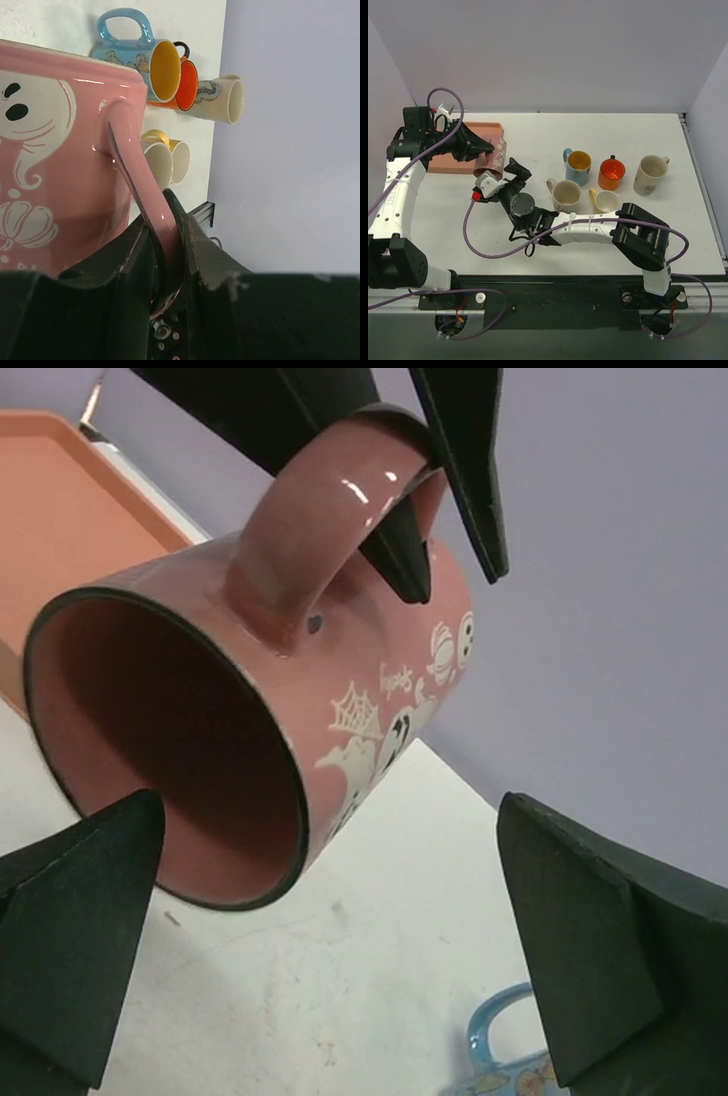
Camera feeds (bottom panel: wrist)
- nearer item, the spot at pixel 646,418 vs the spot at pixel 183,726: the spot at pixel 183,726
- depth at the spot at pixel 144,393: 62.0cm
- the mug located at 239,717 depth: 19.6cm
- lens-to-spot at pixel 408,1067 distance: 39.0cm
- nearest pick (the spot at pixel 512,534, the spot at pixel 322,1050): the spot at pixel 322,1050
